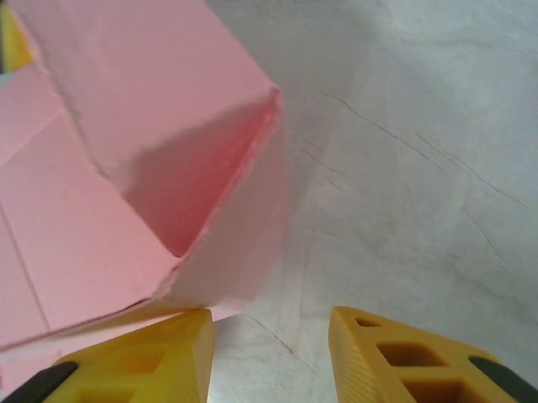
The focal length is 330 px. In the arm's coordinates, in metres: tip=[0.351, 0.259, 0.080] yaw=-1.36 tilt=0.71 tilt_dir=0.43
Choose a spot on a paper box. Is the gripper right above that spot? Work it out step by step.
Paper box: pixel (145, 182)
Going straight down, the gripper lands at: (295, 308)
Error right in the picture ≈ -0.017 m
Error up in the picture ≈ 0.032 m
Picture right, in the arm's axes = (cos(yaw), sin(yaw)) = (cos(-1.36), sin(-1.36)) = (0.209, -0.978)
Picture up, in the arm's axes = (-sin(yaw), cos(yaw)) = (0.978, 0.209)
Move = error right × picture right + error up × picture up = -0.017 × (0.209, -0.978) + 0.032 × (0.978, 0.209) = (0.028, 0.023) m
Goal = tip + move = (0.351, 0.259) + (0.028, 0.023) = (0.379, 0.282) m
Distance to move = √(0.028² + 0.023²) = 0.036 m
Lined up (within 0.02 m)? 0.036 ≥ 0.02, so no
